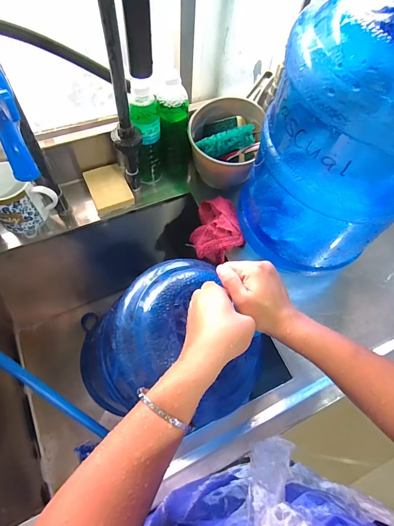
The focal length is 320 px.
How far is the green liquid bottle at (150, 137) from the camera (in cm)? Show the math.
Opposite edges: (139, 79), (154, 183)
Actual size ≈ 20.4 cm
Size in pixels = √((154 - 139)² + (183 - 79)²) = 105 px
Distance = focal length · actual size / size in pixels = 320 · 20.4 / 105 = 62.2 cm
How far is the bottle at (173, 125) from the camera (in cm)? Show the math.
Opposite edges: (174, 71), (176, 179)
Actual size ≈ 21.5 cm
Size in pixels = √((176 - 174)² + (179 - 71)²) = 108 px
Distance = focal length · actual size / size in pixels = 320 · 21.5 / 108 = 63.7 cm
